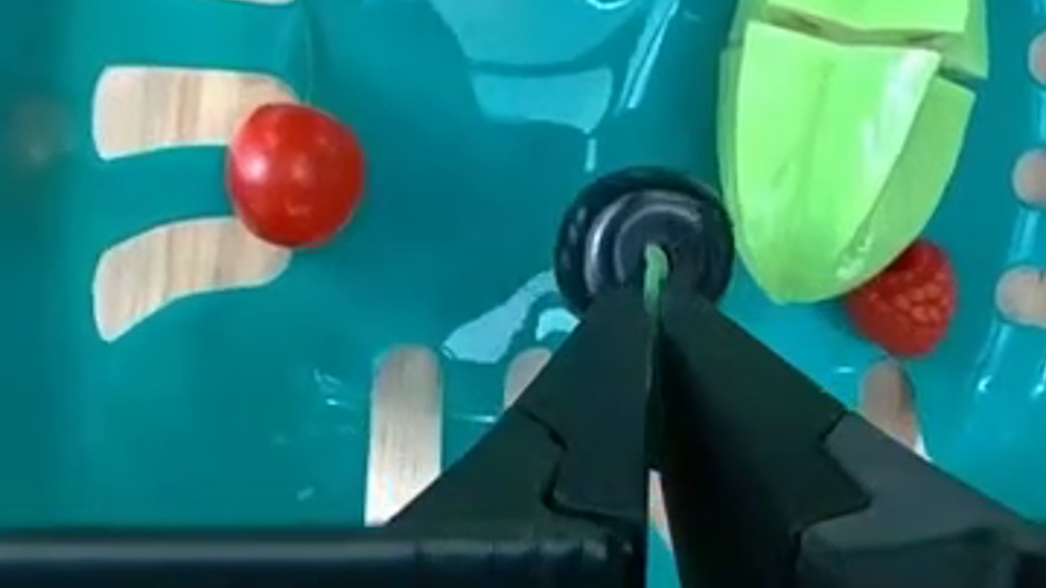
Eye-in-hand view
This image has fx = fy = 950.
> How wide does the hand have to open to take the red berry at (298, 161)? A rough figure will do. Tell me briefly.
In reality, the red berry at (298, 161) is 2 cm wide.
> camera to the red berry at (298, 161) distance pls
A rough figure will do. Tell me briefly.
The red berry at (298, 161) lies at roughly 16 cm from the camera.
